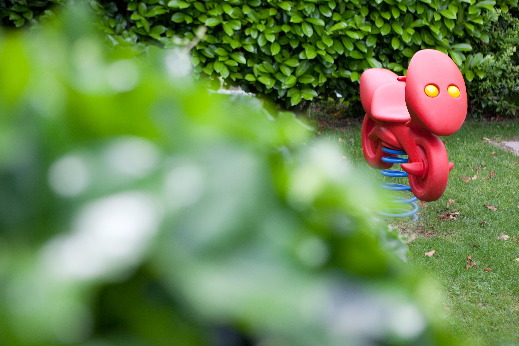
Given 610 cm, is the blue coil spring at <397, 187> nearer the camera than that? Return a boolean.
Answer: true
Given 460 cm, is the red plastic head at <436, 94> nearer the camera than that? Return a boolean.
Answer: true
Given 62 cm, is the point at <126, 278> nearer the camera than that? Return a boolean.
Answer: false
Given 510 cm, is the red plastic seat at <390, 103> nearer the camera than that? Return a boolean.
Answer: true
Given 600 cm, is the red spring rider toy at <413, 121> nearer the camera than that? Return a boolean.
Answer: true
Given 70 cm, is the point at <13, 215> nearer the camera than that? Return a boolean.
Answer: false
